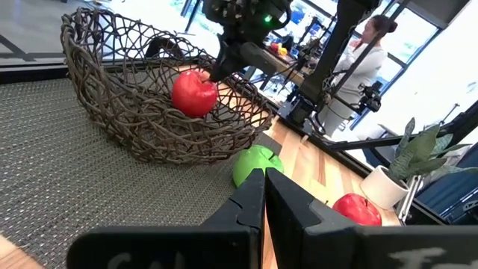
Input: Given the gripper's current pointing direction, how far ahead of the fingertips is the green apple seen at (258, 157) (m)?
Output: 0.232 metres
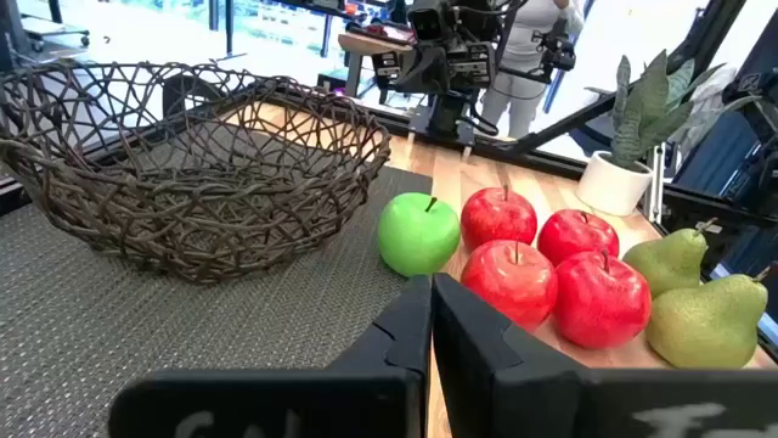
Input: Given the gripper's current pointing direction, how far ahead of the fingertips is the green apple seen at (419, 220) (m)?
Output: 0.237 metres
